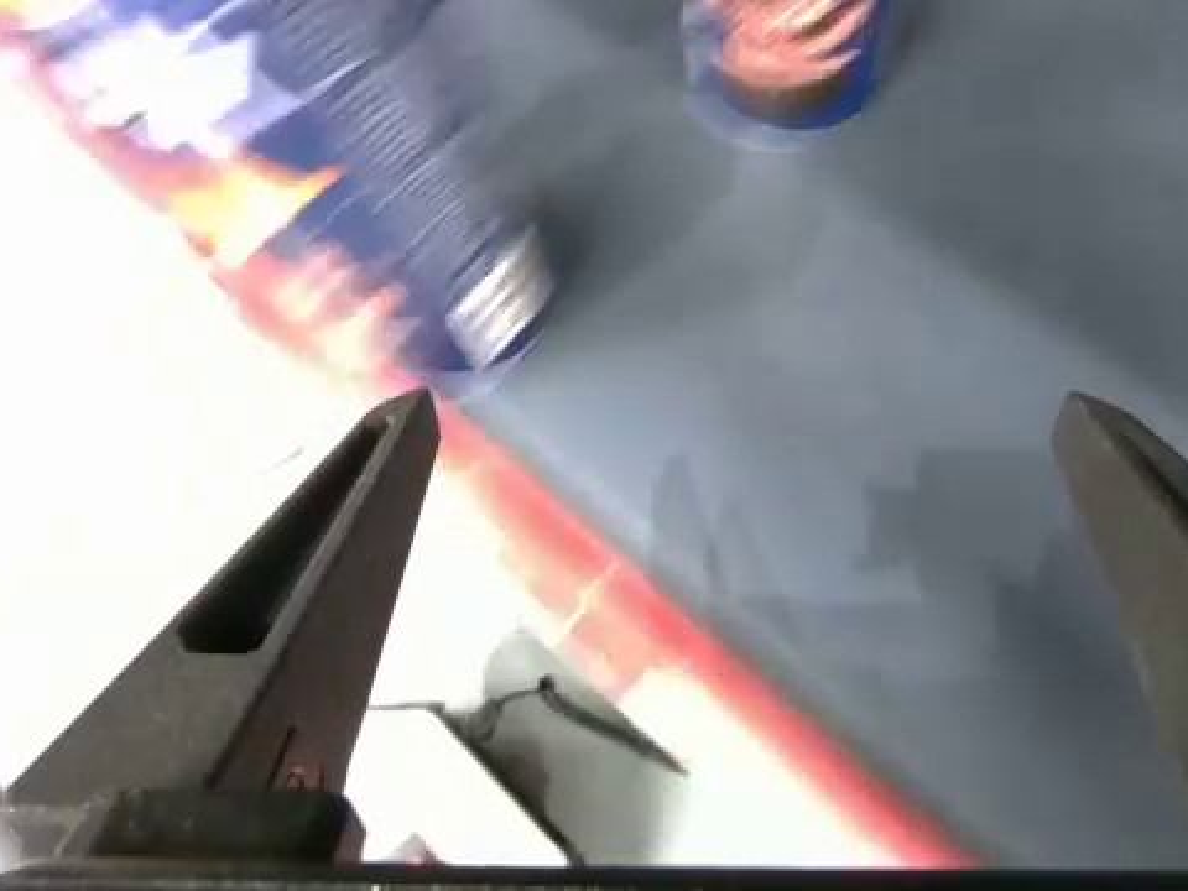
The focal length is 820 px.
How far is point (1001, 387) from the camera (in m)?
0.247
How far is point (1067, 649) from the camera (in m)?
0.220
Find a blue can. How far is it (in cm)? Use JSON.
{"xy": [785, 53], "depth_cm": 24.5}
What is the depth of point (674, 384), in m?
0.249
